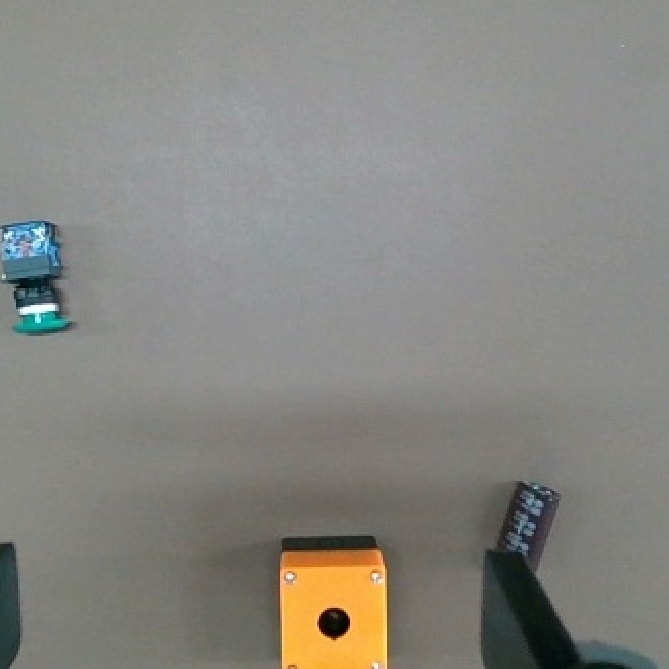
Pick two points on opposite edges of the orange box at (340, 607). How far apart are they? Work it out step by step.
Real span ~ 7.1 cm
Opposite edges: (281, 609), (386, 607)
Apparent span = sqrt((386 - 281)**2 + (609 - 607)**2) = 105 px
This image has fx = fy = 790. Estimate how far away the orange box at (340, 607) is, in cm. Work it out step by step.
Distance from the camera = focal length * real span / apparent span = 790 * 7.1 / 105 = 53.4 cm
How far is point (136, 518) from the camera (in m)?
0.60
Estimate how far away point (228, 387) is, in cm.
59.6
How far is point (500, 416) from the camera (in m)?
0.60
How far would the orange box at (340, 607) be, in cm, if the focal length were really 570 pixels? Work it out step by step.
Distance from the camera = focal length * real span / apparent span = 570 * 7.1 / 105 = 38.5 cm
